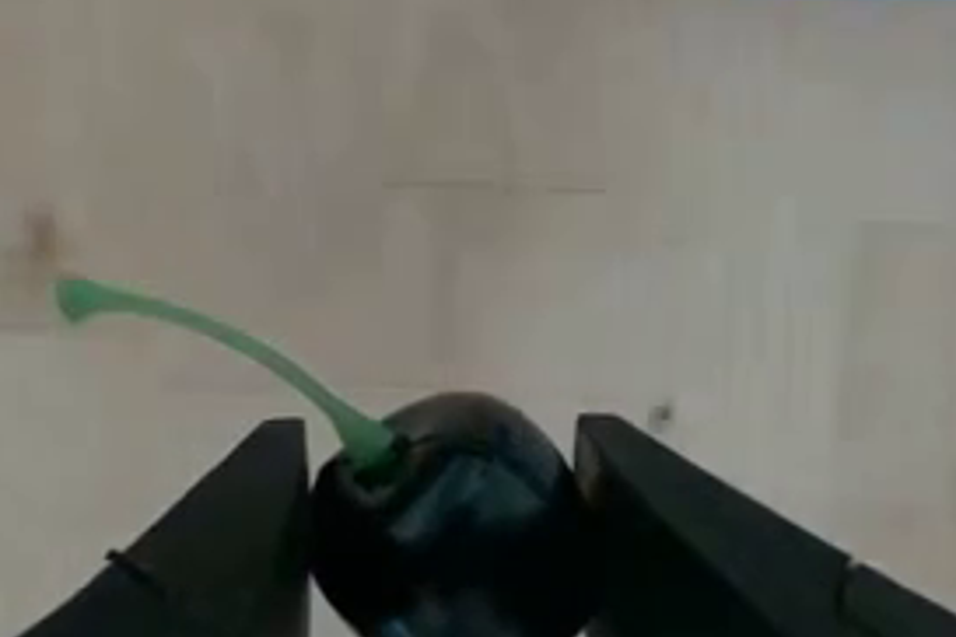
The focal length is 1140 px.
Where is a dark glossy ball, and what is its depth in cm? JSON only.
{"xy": [453, 568], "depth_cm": 8.9}
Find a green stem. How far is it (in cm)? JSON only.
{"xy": [89, 299], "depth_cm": 22.6}
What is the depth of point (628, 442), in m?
0.10
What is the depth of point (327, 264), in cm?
22.5
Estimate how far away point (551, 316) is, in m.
0.23
